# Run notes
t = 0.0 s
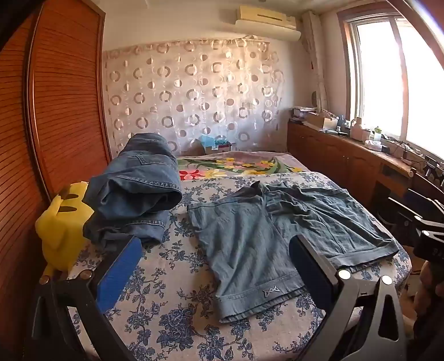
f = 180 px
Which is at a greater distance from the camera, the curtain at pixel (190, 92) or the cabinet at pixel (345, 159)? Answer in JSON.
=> {"answer": "curtain"}
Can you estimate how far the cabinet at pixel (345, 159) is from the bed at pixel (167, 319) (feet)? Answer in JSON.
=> {"answer_ft": 5.7}
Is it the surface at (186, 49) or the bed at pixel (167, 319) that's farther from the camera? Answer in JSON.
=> {"answer": "surface at (186, 49)"}
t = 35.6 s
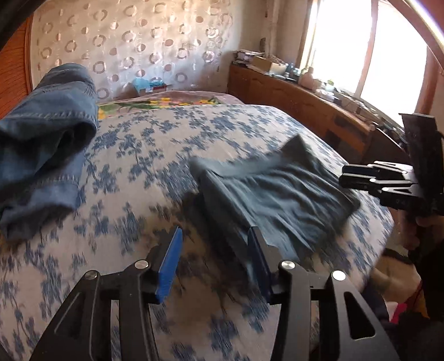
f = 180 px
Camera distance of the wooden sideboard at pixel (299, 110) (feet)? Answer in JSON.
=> {"answer_ft": 4.5}
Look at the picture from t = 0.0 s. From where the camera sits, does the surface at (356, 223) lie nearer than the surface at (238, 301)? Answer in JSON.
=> {"answer": false}
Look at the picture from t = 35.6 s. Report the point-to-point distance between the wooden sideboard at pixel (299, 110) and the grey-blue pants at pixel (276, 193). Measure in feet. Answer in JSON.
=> {"answer_ft": 4.8}
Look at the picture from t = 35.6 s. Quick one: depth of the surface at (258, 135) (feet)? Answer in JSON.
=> {"answer_ft": 1.1}
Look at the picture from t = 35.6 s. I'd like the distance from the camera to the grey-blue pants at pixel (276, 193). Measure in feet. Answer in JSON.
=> {"answer_ft": 0.7}
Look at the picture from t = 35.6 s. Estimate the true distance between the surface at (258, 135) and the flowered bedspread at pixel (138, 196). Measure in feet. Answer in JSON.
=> {"answer_ft": 0.8}
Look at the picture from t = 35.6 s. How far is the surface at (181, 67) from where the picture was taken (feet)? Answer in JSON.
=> {"answer_ft": 5.7}
